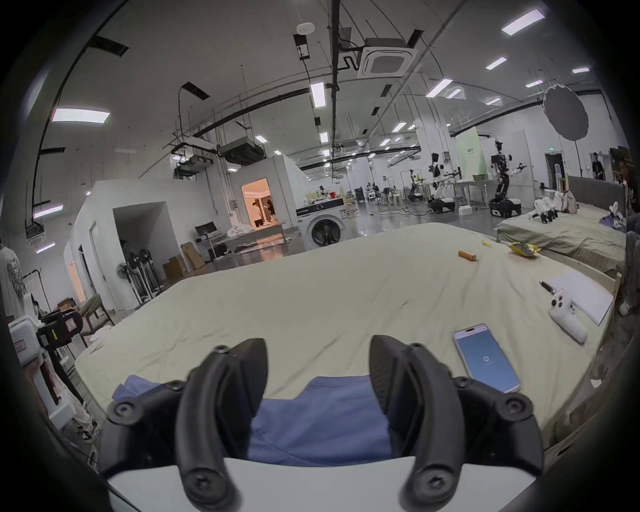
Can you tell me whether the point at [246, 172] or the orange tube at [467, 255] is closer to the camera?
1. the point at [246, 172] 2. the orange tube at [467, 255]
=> 2
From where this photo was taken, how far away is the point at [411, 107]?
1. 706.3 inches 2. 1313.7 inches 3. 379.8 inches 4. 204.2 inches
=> 4
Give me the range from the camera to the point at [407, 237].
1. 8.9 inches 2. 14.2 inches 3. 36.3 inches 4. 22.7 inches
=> 3
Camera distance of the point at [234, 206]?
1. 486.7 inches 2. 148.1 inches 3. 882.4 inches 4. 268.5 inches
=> 4
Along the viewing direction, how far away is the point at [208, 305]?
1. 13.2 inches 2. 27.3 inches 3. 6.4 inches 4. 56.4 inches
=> 2
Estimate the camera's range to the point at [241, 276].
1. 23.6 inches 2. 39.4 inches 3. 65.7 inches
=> 2
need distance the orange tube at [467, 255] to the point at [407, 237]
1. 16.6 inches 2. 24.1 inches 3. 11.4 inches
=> 1
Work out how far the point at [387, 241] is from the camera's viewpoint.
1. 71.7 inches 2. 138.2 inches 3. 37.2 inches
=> 3
